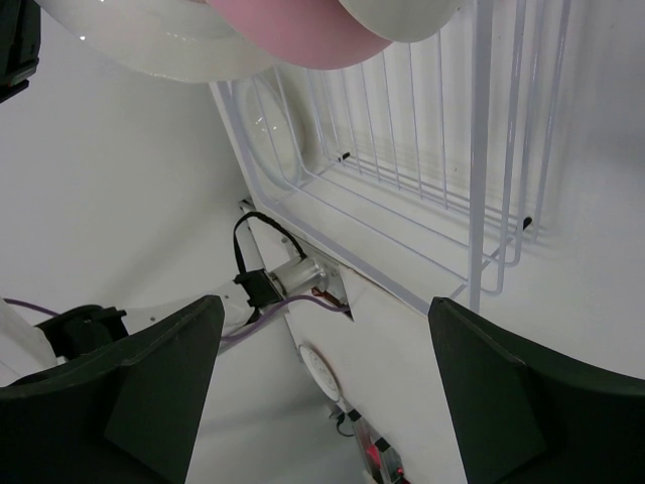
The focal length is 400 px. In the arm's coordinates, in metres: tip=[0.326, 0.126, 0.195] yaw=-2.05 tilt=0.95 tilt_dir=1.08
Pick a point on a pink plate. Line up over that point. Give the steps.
Pink plate: at (312, 34)
Where the gripper would land: (613, 127)
Error right in the picture ~ -0.078 m
Error up in the picture ~ 0.061 m
Picture right, in the arm's axes = (cos(yaw), sin(yaw)) = (cos(-2.05), sin(-2.05)) = (-0.461, -0.887)
Picture up, in the arm's axes = (-sin(yaw), cos(yaw)) = (0.887, -0.461)
Move = error right * picture right + error up * picture up = -0.078 * (-0.461, -0.887) + 0.061 * (0.887, -0.461) = (0.090, 0.041) m
Target = tip + move = (0.326, 0.126) + (0.090, 0.041) = (0.416, 0.167) m
Distance to move = sqrt(0.090**2 + 0.041**2) = 0.099 m
Lined up before the move (within 0.02 m)? 0.099 >= 0.02, so no
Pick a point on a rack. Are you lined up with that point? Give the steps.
Rack: at (421, 155)
Where the gripper would land: (613, 127)
Error right in the picture ~ -0.134 m
Error up in the picture ~ -0.099 m
Picture right, in the arm's axes = (cos(yaw), sin(yaw)) = (cos(-2.05), sin(-2.05)) = (-0.461, -0.887)
Picture up, in the arm's axes = (-sin(yaw), cos(yaw)) = (0.887, -0.461)
Move = error right * picture right + error up * picture up = -0.134 * (-0.461, -0.887) + (-0.099) * (0.887, -0.461) = (-0.026, 0.164) m
Target = tip + move = (0.326, 0.126) + (-0.026, 0.164) = (0.300, 0.290) m
Distance to move = sqrt((-0.026)**2 + 0.164**2) = 0.166 m
Lined up (within 0.02 m)? 0.166 >= 0.02, so no
